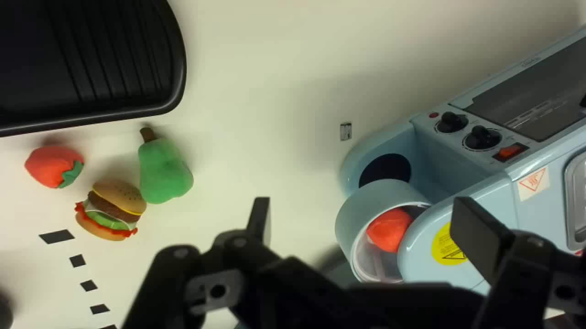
What is the distance between the camera and the toaster oven at (485, 183)?
[A] 13 inches
[B] 21 inches
[C] 56 inches
[D] 35 inches

A

i need the depth for the orange plushy at (389, 230)
[A] 40 inches
[B] 8 inches
[C] 14 inches
[D] 24 inches

C

Say the depth of the surface at (16, 256).
[A] 18 inches
[B] 9 inches

A

Would you say the surface at (157, 312) or the black grill pan at (91, 59) is farther from the camera?
[A] the surface at (157, 312)
[B] the black grill pan at (91, 59)

B

How much deeper does the surface at (0, 261) sit in the image than the surface at (33, 116)?
[A] 13 inches
[B] 2 inches
[C] 7 inches
[D] 3 inches

D

